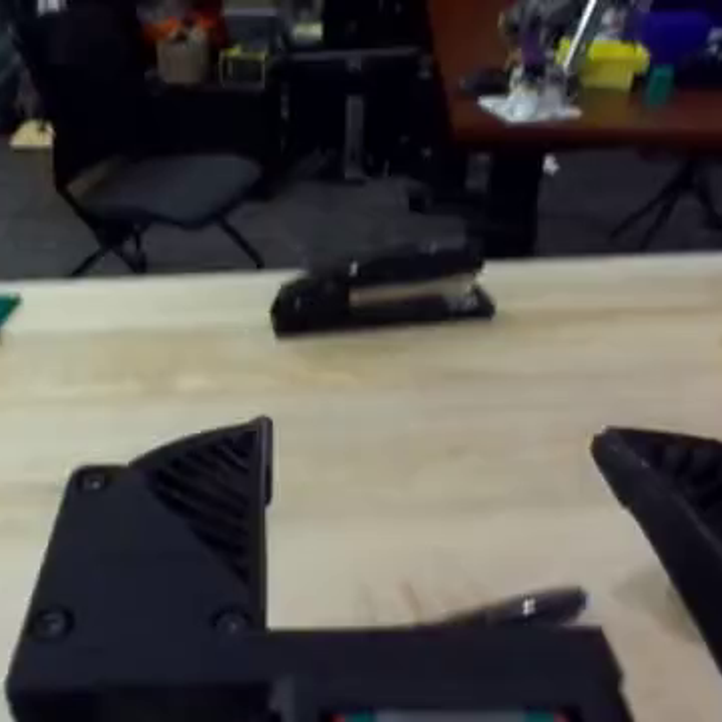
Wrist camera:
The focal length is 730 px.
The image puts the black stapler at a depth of 58cm.
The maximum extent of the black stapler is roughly 16cm.
